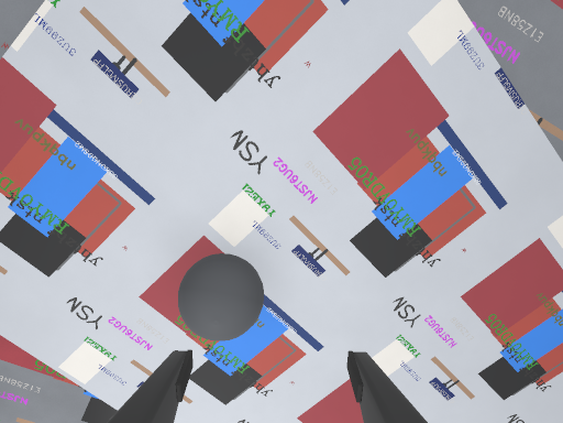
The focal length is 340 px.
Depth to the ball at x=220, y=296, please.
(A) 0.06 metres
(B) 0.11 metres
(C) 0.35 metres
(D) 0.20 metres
(D)
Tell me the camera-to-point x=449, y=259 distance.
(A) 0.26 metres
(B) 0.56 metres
(A)
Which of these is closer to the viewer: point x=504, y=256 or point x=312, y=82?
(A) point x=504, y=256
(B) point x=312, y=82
(B)
